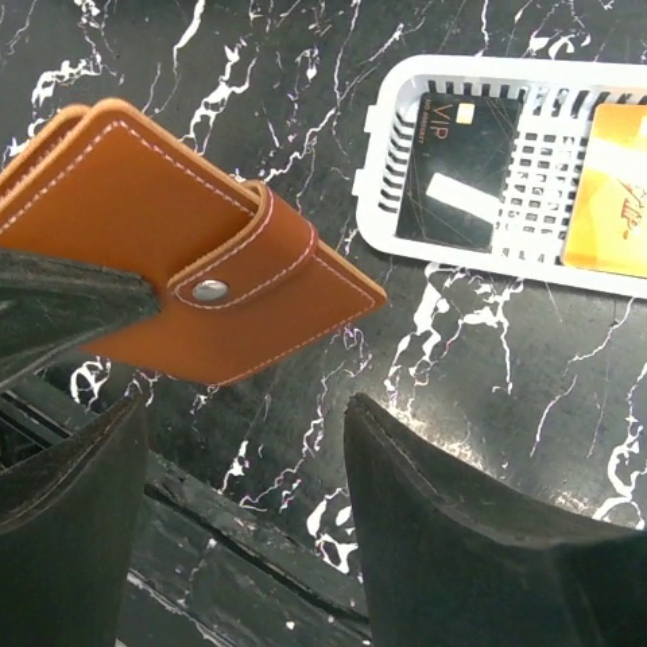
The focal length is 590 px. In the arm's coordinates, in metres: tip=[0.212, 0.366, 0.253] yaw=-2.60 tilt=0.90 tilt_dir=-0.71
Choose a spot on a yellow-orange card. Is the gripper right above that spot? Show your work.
Yellow-orange card: pixel (644, 154)
Going straight down, the gripper lands at: (382, 345)
Error right in the picture ≈ 0.137 m
Error up in the picture ≈ 0.103 m
Picture right, in the arm's axes = (cos(yaw), sin(yaw)) = (cos(-2.60), sin(-2.60)) = (-0.857, -0.516)
Picture up, in the arm's axes = (-sin(yaw), cos(yaw)) = (0.516, -0.857)
Move = error right · picture right + error up · picture up = 0.137 · (-0.857, -0.516) + 0.103 · (0.516, -0.857) = (-0.064, -0.159) m
Goal = tip + move = (0.212, 0.366) + (-0.064, -0.159) = (0.148, 0.207) m
Distance to move = √((-0.064)² + (-0.159)²) = 0.171 m
Lined up (within 0.02 m)? 0.171 ≥ 0.02, so no
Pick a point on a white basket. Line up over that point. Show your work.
White basket: pixel (562, 88)
Going straight down, the gripper lands at: (382, 345)
Error right in the picture ≈ 0.097 m
Error up in the picture ≈ 0.139 m
Picture right, in the arm's axes = (cos(yaw), sin(yaw)) = (cos(-2.60), sin(-2.60)) = (-0.857, -0.516)
Picture up, in the arm's axes = (-sin(yaw), cos(yaw)) = (0.516, -0.857)
Move = error right · picture right + error up · picture up = 0.097 · (-0.857, -0.516) + 0.139 · (0.516, -0.857) = (-0.011, -0.169) m
Goal = tip + move = (0.212, 0.366) + (-0.011, -0.169) = (0.201, 0.197) m
Distance to move = √((-0.011)² + (-0.169)²) = 0.169 m
Lined up already (within 0.02 m)? 0.169 ≥ 0.02, so no
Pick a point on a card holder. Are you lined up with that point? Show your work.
Card holder: pixel (109, 198)
Going straight down, the gripper lands at: (382, 345)
Error right in the picture ≈ -0.019 m
Error up in the picture ≈ 0.049 m
Picture right, in the arm's axes = (cos(yaw), sin(yaw)) = (cos(-2.60), sin(-2.60)) = (-0.857, -0.516)
Picture up, in the arm's axes = (-sin(yaw), cos(yaw)) = (0.516, -0.857)
Move = error right · picture right + error up · picture up = -0.019 · (-0.857, -0.516) + 0.049 · (0.516, -0.857) = (0.042, -0.032) m
Goal = tip + move = (0.212, 0.366) + (0.042, -0.032) = (0.254, 0.334) m
Distance to move = √(0.042² + (-0.032)²) = 0.053 m
Lined up (within 0.02 m)? 0.053 ≥ 0.02, so no
